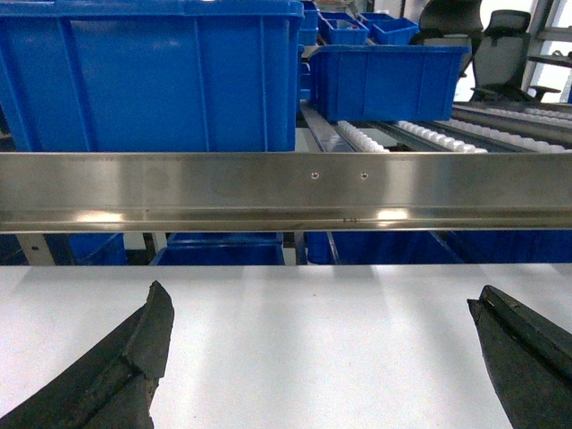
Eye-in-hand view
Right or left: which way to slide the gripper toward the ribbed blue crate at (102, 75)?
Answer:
left
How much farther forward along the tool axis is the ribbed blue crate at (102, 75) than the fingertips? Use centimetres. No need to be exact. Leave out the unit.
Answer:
34
